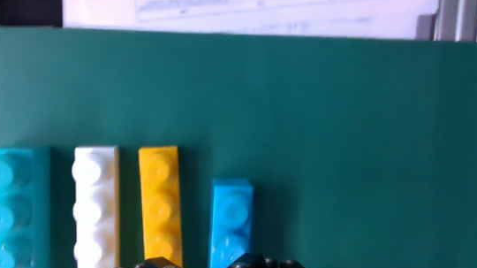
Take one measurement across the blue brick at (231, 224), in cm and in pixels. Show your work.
True span ≈ 3.2 cm
Edges: (210, 223), (250, 226)
Span in pixels = sqrt((250 - 210)^2 + (226 - 223)^2) = 40 px
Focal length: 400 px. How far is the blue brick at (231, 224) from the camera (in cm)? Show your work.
Depth = focal length * true span / span in pixels = 400 * 3.2 / 40 = 32.0 cm
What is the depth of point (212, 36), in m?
0.340
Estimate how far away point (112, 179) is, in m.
0.328
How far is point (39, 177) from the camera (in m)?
0.320
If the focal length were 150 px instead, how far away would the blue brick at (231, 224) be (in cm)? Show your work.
Depth = focal length * true span / span in pixels = 150 * 3.2 / 40 = 12.0 cm
